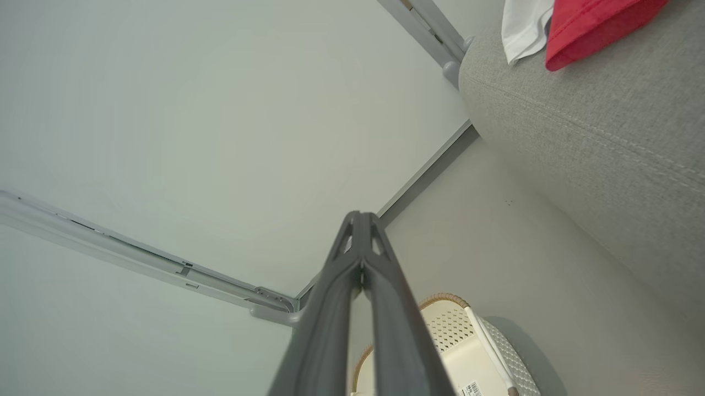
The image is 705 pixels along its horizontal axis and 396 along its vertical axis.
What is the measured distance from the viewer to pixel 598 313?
39.0cm

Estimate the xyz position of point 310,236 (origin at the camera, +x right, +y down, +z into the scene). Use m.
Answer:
(-0.144, 0.131, 0.920)

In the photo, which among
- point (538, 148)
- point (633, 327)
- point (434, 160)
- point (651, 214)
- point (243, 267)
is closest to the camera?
point (651, 214)

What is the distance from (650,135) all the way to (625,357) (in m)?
0.357

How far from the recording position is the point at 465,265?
0.618 meters

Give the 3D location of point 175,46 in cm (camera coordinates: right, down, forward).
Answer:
(-39.5, -33.9, 58.6)

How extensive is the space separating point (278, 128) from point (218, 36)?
238 mm

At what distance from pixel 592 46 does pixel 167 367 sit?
0.948 metres

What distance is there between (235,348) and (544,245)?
0.835 metres

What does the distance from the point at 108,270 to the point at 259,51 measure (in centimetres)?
69.9

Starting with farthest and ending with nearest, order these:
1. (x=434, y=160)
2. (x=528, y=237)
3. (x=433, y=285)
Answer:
(x=434, y=160) → (x=433, y=285) → (x=528, y=237)

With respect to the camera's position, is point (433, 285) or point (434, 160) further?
point (434, 160)

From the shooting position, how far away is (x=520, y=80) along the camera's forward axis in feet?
0.936

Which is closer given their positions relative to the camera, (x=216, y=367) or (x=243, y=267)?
(x=216, y=367)

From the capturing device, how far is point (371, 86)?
676 millimetres

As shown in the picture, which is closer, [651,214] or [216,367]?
[651,214]

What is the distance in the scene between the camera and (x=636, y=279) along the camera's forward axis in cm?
37.1

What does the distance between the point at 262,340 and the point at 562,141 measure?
0.928 m

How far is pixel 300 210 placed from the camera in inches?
33.84

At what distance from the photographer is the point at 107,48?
566 millimetres

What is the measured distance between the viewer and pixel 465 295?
58.5 cm

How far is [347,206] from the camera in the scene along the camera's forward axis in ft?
2.837

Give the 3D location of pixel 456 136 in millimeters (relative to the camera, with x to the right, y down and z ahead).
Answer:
(296, -174, 769)
